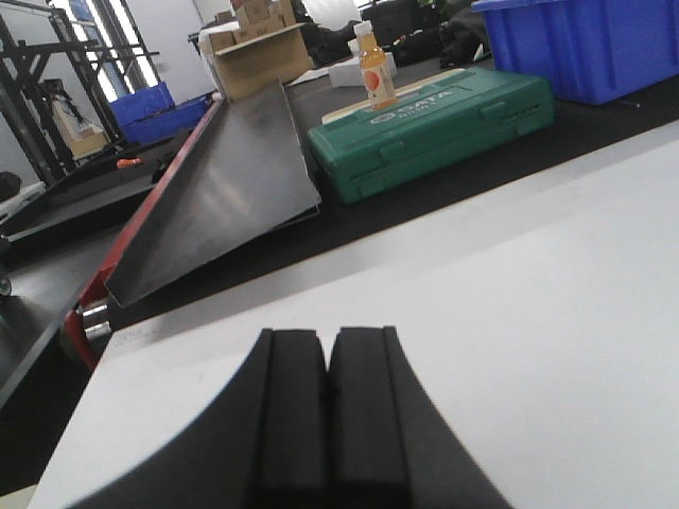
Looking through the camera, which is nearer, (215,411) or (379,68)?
(215,411)

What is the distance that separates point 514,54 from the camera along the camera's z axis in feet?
3.076

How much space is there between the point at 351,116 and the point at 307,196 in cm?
31.1

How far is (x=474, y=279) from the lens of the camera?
1.810 ft

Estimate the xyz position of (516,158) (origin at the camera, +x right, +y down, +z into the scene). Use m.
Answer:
(0.268, -0.106, 0.755)

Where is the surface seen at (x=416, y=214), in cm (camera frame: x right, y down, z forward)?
(12.4, -2.5, 74.5)

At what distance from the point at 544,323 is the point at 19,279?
1.402 meters

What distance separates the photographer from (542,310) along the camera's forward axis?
471 mm

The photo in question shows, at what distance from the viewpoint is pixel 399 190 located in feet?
2.510

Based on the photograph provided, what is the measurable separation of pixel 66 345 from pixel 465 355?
1.908 feet

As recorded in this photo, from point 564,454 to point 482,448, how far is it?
0.052 meters

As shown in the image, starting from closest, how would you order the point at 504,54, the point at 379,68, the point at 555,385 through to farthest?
the point at 555,385 → the point at 504,54 → the point at 379,68

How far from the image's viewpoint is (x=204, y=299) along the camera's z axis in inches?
29.08

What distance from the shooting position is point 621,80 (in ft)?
2.491

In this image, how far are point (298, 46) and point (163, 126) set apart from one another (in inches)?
35.15

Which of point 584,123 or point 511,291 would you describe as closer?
point 511,291

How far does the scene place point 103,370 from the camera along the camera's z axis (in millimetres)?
648

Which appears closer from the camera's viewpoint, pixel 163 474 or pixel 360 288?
pixel 163 474

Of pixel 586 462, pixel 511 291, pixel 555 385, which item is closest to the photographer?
pixel 586 462

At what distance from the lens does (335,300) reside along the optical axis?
0.611 m

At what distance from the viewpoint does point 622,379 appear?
1.228 feet

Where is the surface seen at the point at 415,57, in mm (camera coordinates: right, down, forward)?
(291, -592, 1779)

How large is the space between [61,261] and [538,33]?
1286 millimetres
